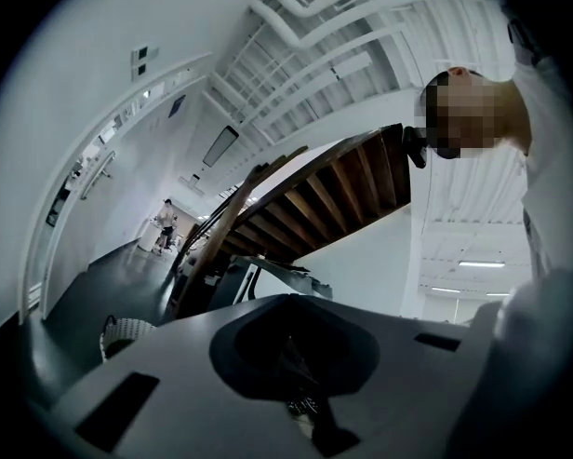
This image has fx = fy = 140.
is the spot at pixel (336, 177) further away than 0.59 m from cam Yes.
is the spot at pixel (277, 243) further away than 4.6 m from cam No.
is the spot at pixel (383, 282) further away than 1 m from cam Yes.
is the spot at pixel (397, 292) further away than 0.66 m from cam Yes.
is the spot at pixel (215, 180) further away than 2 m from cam Yes.
